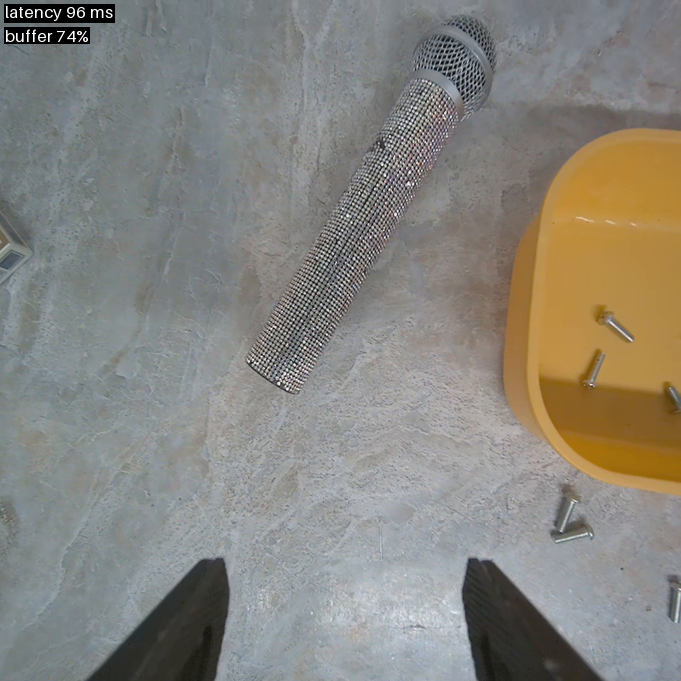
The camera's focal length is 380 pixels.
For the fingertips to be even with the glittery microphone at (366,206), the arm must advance 16.4 centimetres.
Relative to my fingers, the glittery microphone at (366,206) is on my right.
